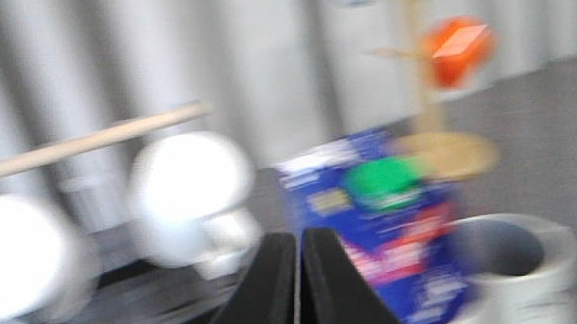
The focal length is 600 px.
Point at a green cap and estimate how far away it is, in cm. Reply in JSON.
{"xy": [383, 183], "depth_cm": 30.5}
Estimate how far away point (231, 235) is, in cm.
46.7
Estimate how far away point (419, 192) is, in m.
0.309
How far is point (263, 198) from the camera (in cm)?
75.2
